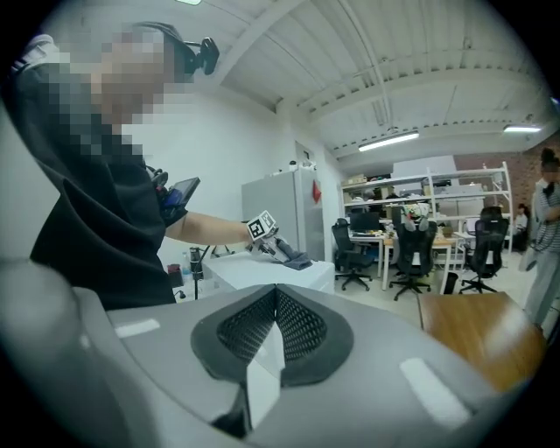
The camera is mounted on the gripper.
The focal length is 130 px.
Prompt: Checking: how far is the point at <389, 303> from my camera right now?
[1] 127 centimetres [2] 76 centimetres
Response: [1]

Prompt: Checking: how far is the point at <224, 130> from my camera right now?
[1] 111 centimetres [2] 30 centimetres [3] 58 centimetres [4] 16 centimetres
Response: [1]

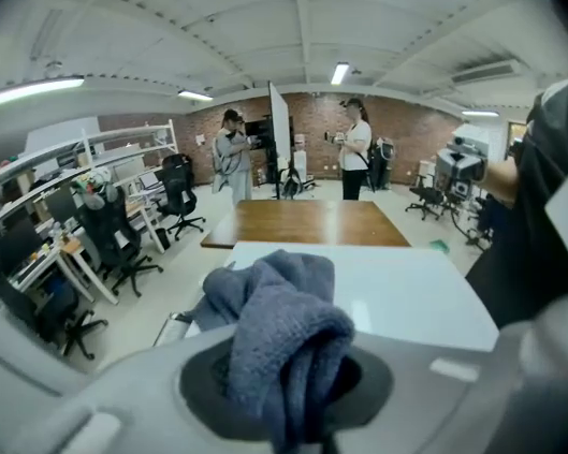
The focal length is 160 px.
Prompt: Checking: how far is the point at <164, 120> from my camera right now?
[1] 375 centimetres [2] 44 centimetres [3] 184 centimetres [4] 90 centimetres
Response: [1]

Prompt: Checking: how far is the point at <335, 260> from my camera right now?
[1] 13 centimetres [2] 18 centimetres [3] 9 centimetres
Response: [2]

